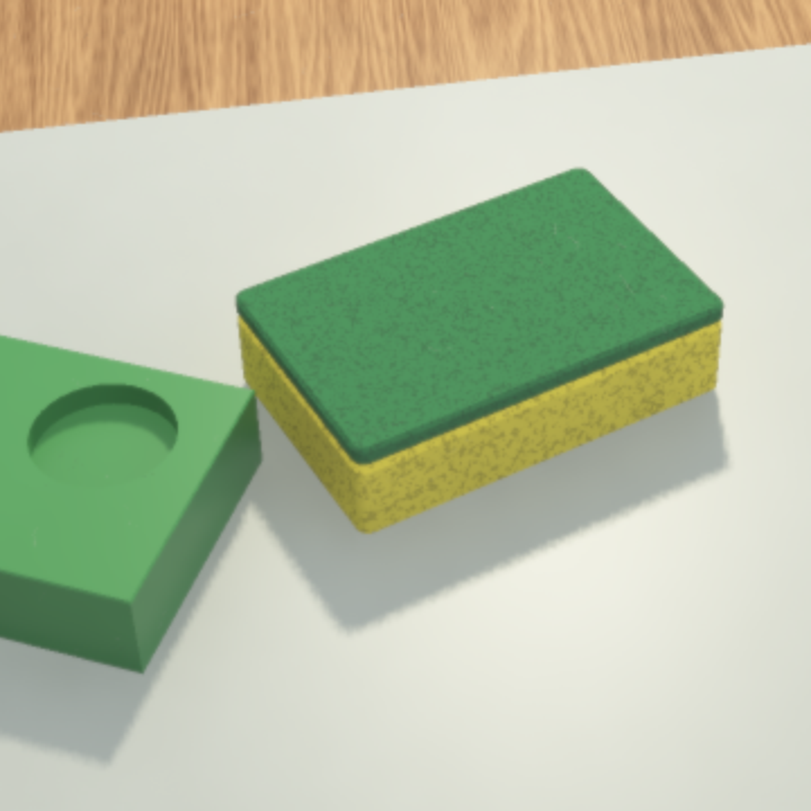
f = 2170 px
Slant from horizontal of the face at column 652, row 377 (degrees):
90
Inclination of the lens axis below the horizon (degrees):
43
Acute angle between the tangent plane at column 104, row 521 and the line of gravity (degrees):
90
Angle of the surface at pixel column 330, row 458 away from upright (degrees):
1
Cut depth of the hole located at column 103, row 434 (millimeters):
7
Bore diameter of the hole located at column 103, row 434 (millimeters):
38
